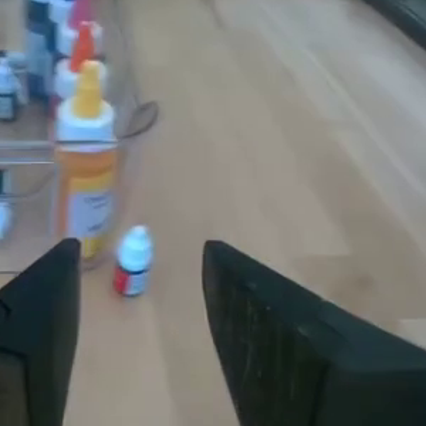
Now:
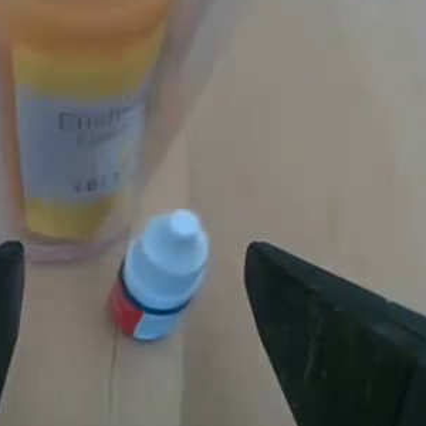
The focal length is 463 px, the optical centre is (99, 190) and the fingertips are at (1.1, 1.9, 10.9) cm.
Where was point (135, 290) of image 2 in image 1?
[126, 264]
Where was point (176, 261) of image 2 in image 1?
[141, 244]
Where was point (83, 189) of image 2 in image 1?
[93, 229]
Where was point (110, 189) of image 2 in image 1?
[105, 228]
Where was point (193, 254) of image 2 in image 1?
[147, 240]
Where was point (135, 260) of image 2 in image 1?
[122, 249]
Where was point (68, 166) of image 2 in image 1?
[91, 217]
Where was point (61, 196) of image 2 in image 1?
[86, 234]
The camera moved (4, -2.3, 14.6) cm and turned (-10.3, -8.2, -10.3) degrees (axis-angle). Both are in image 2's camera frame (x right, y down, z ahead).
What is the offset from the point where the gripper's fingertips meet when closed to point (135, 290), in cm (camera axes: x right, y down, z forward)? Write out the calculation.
Match in image 1: (126, 264)
Lens distortion: small
With the camera's turn undone = (126, 264) rotated by (10.3, 8.2, 10.3) degrees = (186, 191)
Disparity in y = 191 - 290 = -99 px
Pixels from centre = 191 - 190 = 1 px
Depth = (focal length · move down - pixels from centre · move ahead) / disparity = (463 · (-2.3) - 1 · 14.6) / (-99) = (-1064.9 - 14.6) / (-99) = -1079.5 / (-99) = 10.9 cm
Right of the camera = (x - centre x) · depth / focal length = (135 - 99) · 10.9 / 463 = 0.8 cm
Down from the camera = (y - centre y) · depth / focal length = (290 - 190) · 10.9 / 463 = 2.4 cm
Offset = (right, down, depth) - fingertips = (0.8, 2.4, 10.9) - (1.1, 1.9, 10.9) = (-0.3, 0.5, 0.0) cm
Between the fingers? yes
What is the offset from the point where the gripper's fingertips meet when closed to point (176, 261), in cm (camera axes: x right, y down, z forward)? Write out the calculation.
Match in image 1: (141, 244)
Lens distortion: small
With the camera's turn undone = (141, 244) rotated by (10.3, 8.2, 10.3) degrees = (205, 174)
Disparity in y = 174 - 261 = -87 px
Pixels from centre = 174 - 190 = -16 px
Depth = (focal length · move down - pixels from centre · move ahead) / disparity = (463 · (-2.3) - (-16) · 14.6) / (-87) = (-1064.9 - (-233.6)) / (-87) = -831.3 / (-87) = 9.6 cm
Right of the camera = (x - centre x) · depth / focal length = (176 - 99) · 9.6 / 463 = 1.6 cm
Down from the camera = (y - centre y) · depth / focal length = (261 - 190) · 9.6 / 463 = 1.5 cm
Offset = (right, down, depth) - fingertips = (1.6, 1.5, 9.6) - (1.1, 1.9, 10.9) = (0.5, -0.4, -1.3) cm
Between the fingers? yes
